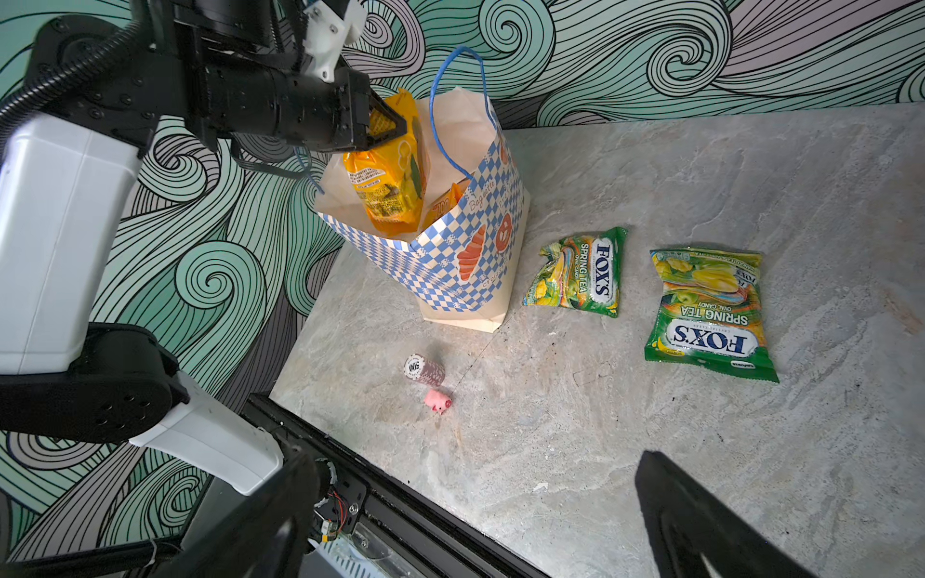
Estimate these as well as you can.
Determine how far the end effector tips are from the orange-yellow plastic pouch at column 388, row 184. (in m) 0.37 meters
